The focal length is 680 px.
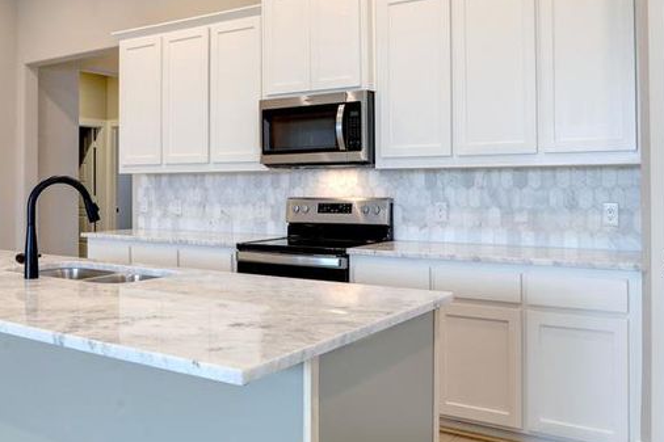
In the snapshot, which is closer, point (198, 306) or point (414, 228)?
point (198, 306)

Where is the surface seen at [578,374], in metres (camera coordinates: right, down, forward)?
(1.05, 0.66, 3.09)

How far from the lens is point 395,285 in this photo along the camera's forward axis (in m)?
3.45

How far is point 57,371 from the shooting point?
1.95m

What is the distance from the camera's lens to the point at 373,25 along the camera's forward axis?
3774 mm

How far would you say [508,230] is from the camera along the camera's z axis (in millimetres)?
3737

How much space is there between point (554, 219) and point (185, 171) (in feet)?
7.99

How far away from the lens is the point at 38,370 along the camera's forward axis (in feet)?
6.55

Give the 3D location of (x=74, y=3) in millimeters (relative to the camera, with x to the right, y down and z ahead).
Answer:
(-2225, -1879, 5622)

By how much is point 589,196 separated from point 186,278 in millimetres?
2153

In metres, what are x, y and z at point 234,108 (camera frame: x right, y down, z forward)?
(-0.65, -0.74, 4.41)

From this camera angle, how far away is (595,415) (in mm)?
3067

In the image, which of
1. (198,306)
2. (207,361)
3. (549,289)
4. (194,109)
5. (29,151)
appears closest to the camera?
(207,361)

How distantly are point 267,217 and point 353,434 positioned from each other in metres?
3.09

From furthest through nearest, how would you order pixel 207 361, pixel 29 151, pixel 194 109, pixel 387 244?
pixel 29 151, pixel 194 109, pixel 387 244, pixel 207 361

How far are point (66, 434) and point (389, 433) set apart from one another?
91 cm

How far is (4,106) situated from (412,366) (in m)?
5.36

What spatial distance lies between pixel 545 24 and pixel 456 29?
44 cm

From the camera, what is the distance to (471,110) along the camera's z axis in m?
3.51

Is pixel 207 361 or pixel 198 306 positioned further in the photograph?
pixel 198 306

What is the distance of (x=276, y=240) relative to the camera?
4.17 m

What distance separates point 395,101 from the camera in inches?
147

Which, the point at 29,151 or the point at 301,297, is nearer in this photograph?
the point at 301,297
